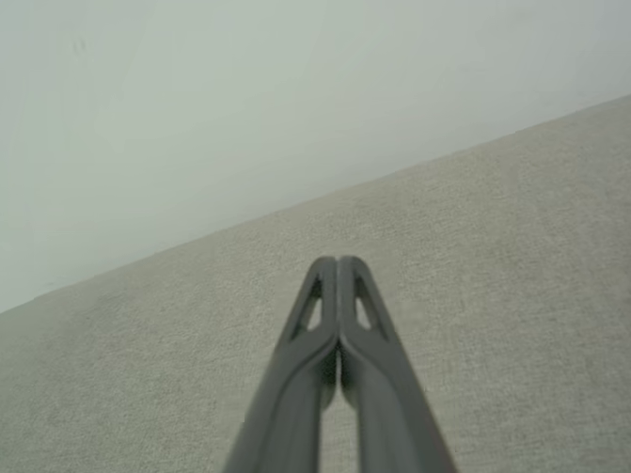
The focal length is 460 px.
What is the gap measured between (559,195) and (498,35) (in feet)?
1.084

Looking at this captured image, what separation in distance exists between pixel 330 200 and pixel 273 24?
0.262m

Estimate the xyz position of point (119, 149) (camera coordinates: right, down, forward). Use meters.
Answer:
(-0.306, -0.136, 0.727)

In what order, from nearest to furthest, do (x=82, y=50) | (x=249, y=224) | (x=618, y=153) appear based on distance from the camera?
(x=618, y=153)
(x=249, y=224)
(x=82, y=50)

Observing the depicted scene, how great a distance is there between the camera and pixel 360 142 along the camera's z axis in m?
0.671

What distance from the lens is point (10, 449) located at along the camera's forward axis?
36.6 cm

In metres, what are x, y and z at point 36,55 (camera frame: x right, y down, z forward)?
(-0.397, -0.259, 0.658)

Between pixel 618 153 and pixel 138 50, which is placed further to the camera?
pixel 138 50

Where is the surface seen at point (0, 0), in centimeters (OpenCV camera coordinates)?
(-42.7, -32.0, 62.3)

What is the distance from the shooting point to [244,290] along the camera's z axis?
0.405 metres

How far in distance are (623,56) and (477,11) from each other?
19.9cm

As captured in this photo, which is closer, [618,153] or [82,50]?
[618,153]

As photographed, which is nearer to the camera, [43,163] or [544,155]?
[544,155]

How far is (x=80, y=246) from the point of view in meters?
0.854

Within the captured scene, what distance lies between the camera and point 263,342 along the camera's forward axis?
1.097 feet

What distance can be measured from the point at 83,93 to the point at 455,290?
24.81 inches

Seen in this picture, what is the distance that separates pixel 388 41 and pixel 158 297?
1.379ft

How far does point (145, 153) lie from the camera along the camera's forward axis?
0.724 m

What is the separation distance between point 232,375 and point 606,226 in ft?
0.876

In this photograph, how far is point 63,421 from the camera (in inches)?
14.36

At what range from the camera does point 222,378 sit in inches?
12.68

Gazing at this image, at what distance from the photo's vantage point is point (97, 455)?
31.8 centimetres

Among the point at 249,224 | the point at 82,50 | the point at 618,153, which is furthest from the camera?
the point at 82,50
